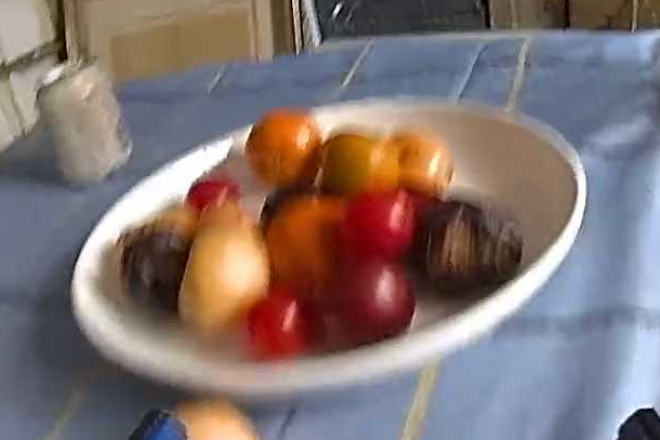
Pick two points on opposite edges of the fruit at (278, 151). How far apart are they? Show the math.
Real span ≈ 4.7 cm
Endpoints: (261, 179), (304, 112)
Span in the image = √((304 − 261)² + (179 − 112)²) = 80 px
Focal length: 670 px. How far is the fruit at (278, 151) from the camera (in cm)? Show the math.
Distance = focal length × real span / span in the image = 670 × 4.7 / 80 = 39.4 cm
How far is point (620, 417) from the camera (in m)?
0.228
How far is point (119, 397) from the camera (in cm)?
27.9
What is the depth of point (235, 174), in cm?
41.4
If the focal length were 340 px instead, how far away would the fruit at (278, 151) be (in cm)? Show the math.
Distance = focal length × real span / span in the image = 340 × 4.7 / 80 = 20.0 cm
